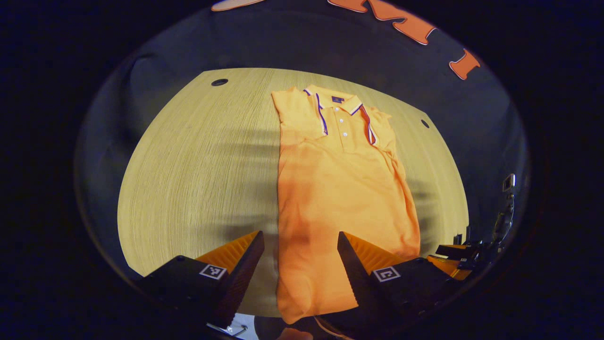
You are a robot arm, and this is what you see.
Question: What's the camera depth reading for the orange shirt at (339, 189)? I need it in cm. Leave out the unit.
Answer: 25.1

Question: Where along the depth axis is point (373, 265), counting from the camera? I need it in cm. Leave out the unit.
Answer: 8.1

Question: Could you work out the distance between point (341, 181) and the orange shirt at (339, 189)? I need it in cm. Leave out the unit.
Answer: 1.8

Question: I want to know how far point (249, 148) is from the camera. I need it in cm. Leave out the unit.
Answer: 25.8

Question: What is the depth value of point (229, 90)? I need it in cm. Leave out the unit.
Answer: 32.9

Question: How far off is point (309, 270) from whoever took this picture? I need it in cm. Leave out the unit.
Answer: 17.9

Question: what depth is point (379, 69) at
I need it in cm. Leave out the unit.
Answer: 38.7

